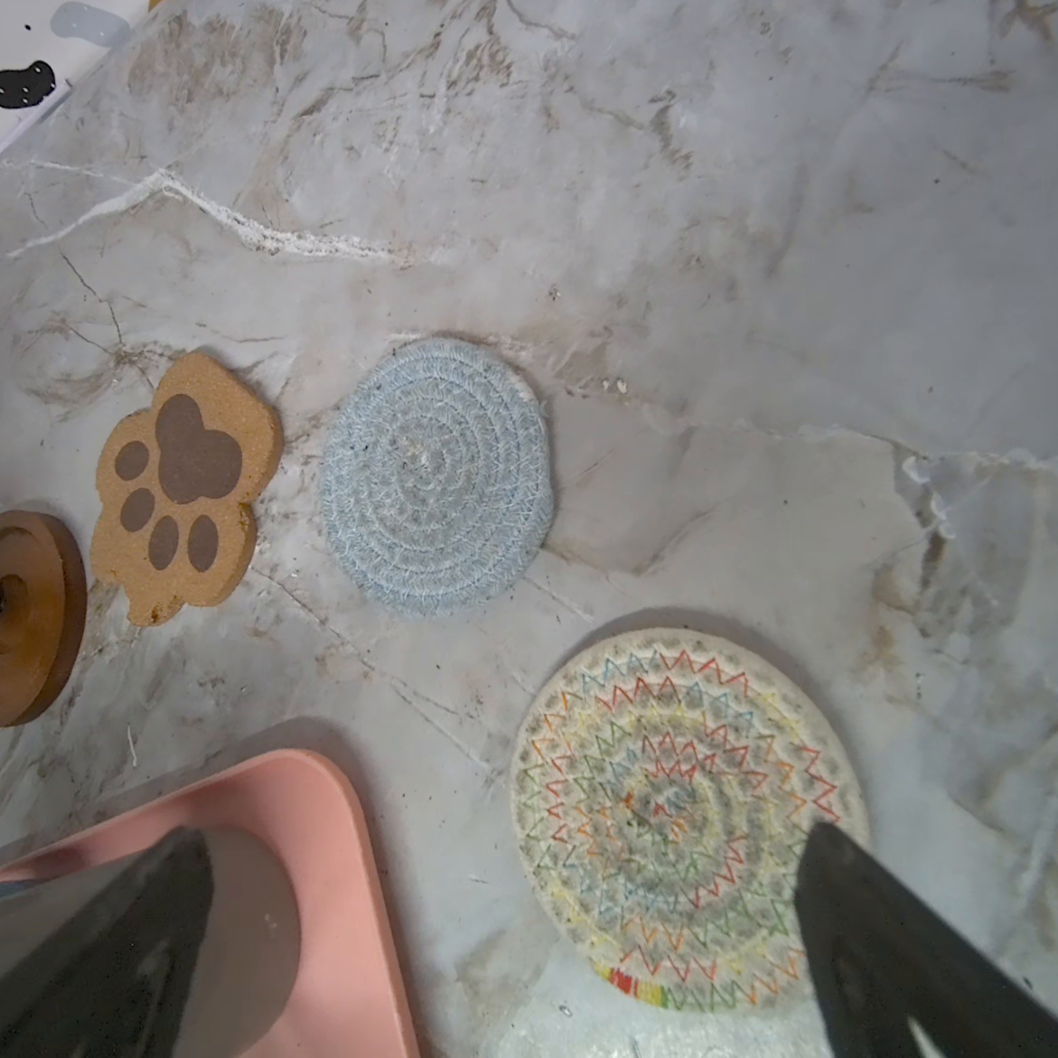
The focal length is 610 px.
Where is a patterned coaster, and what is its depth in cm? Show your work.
Pixel: (672, 811)
Edges: (615, 988), (746, 648)
Apparent span = sqrt((746 - 615)**2 + (988 - 648)**2) = 364 px
True span ~ 10.7 cm
Depth = focal length * true span / apparent span = 610 * 10.7 / 364 = 17.9 cm
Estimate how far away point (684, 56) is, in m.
0.23
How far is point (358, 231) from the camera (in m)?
0.28
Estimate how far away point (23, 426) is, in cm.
36.4
